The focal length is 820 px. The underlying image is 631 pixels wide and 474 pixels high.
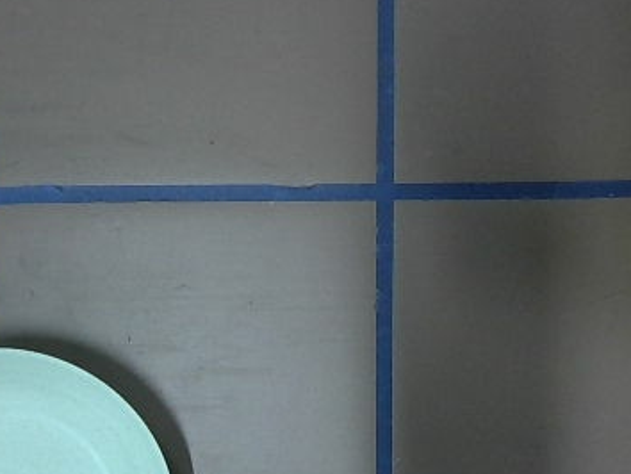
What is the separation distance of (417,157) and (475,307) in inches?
3.72

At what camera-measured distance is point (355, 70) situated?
482 mm

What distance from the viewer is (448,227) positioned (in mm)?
484

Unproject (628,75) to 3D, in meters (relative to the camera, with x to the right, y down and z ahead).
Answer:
(0.179, -0.092, 0.475)

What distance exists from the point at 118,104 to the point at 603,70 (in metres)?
0.281

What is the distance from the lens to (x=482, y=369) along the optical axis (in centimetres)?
48.7

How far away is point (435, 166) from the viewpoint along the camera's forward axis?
0.483 meters

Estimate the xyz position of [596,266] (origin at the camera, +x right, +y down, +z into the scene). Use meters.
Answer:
(0.164, 0.017, 0.481)

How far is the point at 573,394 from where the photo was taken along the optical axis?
0.485m

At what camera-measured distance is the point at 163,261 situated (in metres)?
0.492

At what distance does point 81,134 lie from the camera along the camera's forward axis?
49.1cm

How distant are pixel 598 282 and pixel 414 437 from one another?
0.142 metres

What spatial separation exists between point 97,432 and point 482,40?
1.062ft

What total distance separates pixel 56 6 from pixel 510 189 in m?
0.284

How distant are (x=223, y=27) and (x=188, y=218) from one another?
0.112 meters

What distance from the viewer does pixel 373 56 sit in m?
0.481

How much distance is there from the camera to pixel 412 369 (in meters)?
0.489

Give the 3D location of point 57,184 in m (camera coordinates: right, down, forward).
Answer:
(-0.152, -0.031, 0.493)
